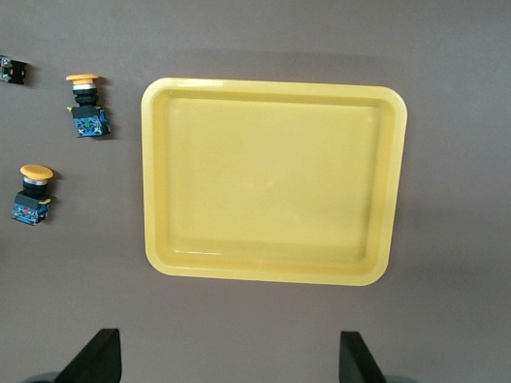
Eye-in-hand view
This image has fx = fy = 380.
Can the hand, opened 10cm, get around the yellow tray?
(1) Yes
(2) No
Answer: 2
